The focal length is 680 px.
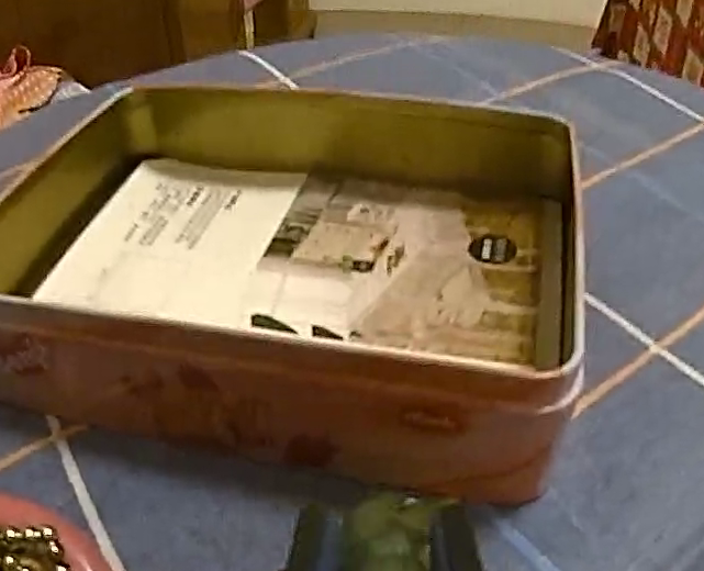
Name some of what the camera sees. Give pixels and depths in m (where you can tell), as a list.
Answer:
- printed leaflet [309,256]: 0.260 m
- pink tin box [565,277]

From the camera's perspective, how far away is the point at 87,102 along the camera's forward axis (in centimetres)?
38.0

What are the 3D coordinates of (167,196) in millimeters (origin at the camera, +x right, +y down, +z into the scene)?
(-84, -42, 297)

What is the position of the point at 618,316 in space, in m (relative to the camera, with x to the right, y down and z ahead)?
(0.097, 0.010, 0.232)

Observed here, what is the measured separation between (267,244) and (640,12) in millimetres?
1240

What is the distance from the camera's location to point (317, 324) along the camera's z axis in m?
0.230

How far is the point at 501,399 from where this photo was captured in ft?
0.494

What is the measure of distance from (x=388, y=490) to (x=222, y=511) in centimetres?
4.6

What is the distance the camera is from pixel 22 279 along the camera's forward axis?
0.241 m

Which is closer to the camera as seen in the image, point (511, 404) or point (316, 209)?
point (511, 404)

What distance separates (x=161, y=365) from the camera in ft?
0.561

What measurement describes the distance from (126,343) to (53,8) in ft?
4.001

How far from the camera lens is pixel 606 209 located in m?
0.288

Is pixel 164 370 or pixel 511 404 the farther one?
pixel 164 370

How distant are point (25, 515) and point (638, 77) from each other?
41.4cm

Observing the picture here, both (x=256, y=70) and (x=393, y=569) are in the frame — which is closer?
(x=393, y=569)

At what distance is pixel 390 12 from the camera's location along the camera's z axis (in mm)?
2239

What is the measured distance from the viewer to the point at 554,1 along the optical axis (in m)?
2.131
